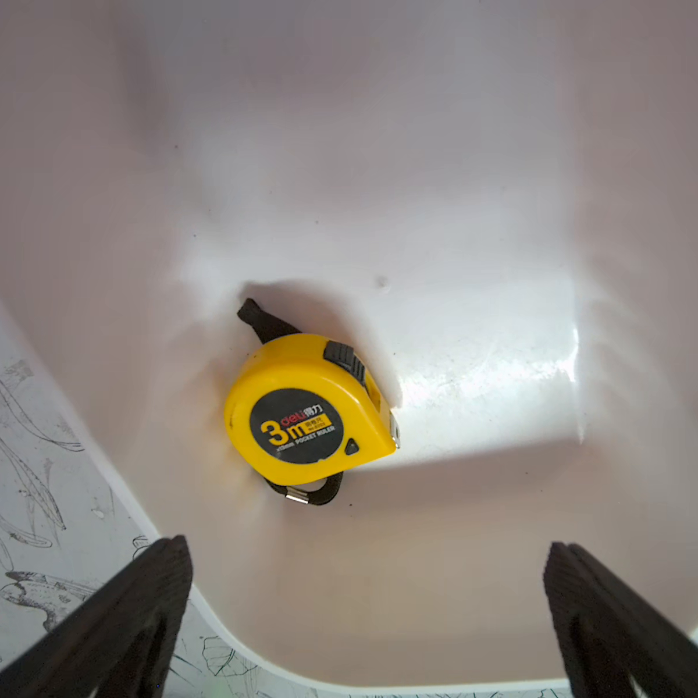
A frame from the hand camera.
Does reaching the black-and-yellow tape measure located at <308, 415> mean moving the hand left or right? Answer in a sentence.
Relative to the end effector, the black-and-yellow tape measure located at <308, 415> falls on the left.
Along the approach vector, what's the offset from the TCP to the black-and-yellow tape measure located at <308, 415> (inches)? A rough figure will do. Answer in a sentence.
Along the tool axis, the black-and-yellow tape measure located at <308, 415> sits beyond the tool tip by 2in.
